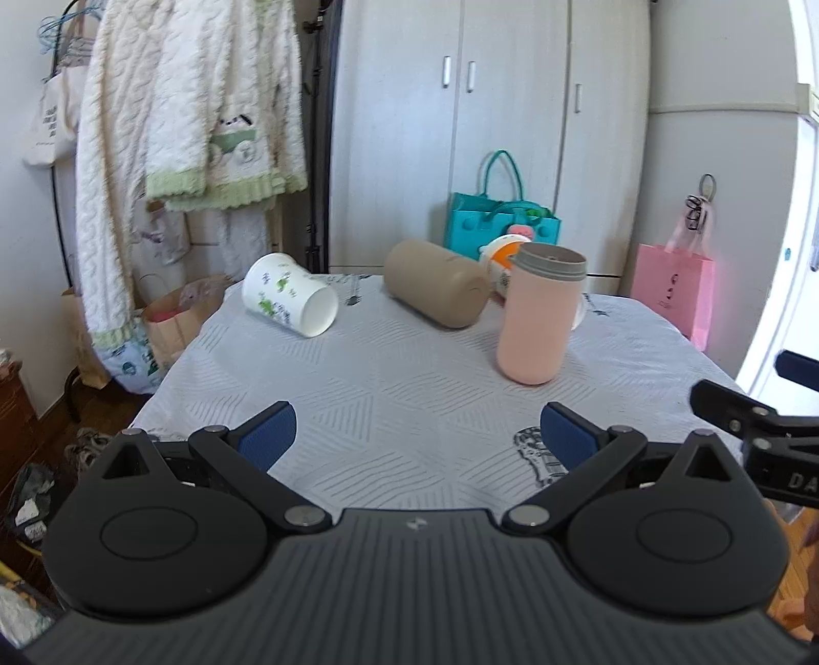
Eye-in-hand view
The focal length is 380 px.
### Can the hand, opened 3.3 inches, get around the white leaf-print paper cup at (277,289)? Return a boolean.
true

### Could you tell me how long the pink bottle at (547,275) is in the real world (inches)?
4.7 inches

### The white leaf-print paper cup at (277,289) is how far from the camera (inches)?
13.7 inches

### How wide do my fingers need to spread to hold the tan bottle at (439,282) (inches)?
2.8 inches

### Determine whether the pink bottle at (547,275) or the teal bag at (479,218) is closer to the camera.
the pink bottle

